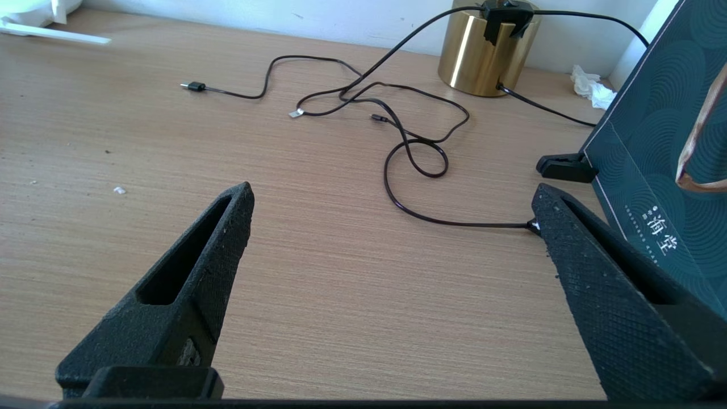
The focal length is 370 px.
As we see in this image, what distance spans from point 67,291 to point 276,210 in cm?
17.1

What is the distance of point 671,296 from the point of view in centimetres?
7.6

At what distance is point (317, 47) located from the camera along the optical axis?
579 mm

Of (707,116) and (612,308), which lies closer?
(612,308)

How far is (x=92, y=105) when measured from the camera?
1.413 feet

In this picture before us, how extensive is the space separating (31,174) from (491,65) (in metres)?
0.531

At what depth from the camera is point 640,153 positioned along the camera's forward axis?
1.180ft

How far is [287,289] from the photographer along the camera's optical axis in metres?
0.297

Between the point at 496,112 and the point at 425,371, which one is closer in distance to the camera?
the point at 425,371

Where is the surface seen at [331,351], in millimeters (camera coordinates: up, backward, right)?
(-106, -267, -26)

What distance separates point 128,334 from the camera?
0.067 m

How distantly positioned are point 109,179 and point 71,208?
42 millimetres

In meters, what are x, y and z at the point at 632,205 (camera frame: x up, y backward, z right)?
(-0.001, -0.362, 0.260)

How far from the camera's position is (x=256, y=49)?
0.557 metres

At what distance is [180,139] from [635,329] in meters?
0.432

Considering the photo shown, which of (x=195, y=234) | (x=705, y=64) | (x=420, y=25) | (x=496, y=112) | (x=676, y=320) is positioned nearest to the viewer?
(x=676, y=320)

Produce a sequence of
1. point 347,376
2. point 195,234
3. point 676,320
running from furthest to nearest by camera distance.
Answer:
point 347,376 > point 195,234 > point 676,320

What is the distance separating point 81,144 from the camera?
387mm

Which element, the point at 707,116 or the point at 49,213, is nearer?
the point at 707,116

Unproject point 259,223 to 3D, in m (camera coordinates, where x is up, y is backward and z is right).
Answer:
(-0.017, -0.339, -0.099)

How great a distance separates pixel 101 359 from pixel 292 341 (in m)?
0.220

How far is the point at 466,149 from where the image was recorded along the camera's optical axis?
17.47 inches

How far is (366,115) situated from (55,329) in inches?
14.41
